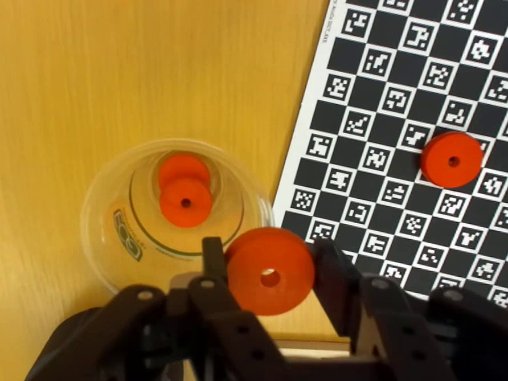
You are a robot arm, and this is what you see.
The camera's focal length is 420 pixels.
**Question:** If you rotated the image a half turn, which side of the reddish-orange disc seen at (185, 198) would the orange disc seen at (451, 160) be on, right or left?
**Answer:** Left

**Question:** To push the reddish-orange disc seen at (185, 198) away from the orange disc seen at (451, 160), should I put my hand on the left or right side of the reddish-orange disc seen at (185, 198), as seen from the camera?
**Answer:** Right

